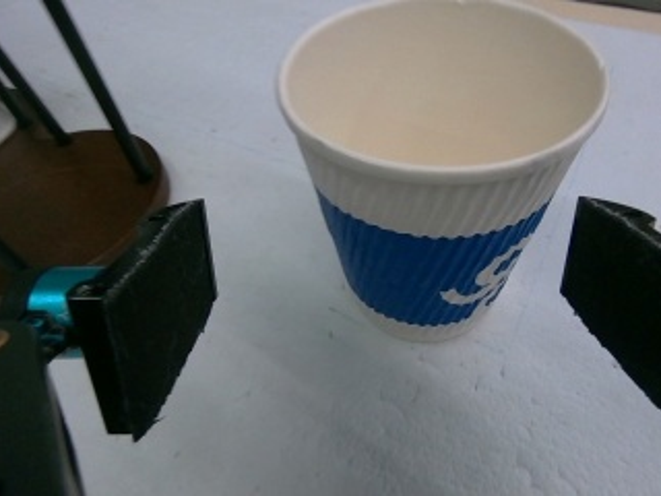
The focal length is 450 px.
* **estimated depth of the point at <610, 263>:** 3.4 inches
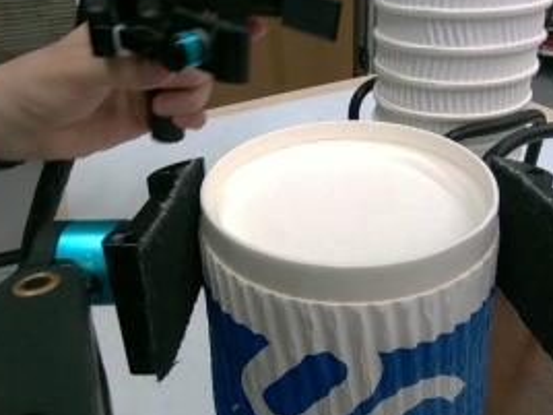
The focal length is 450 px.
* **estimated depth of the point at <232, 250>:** 3.1 inches
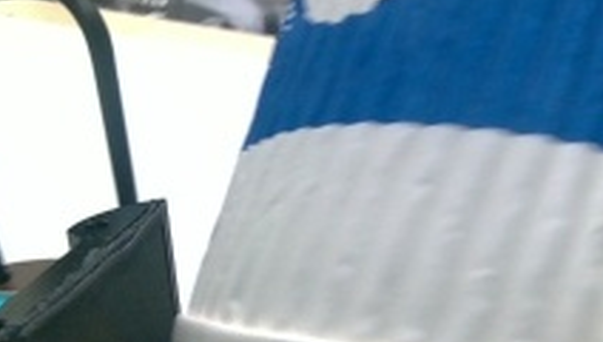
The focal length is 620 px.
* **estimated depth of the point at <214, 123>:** 16.2 inches
